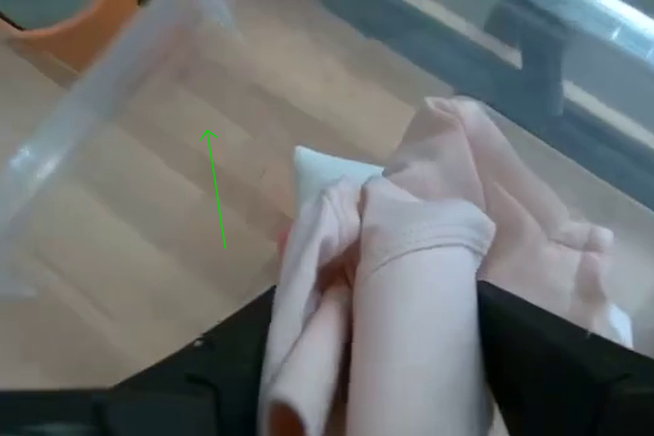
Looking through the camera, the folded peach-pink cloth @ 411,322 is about 3.3 inches away.
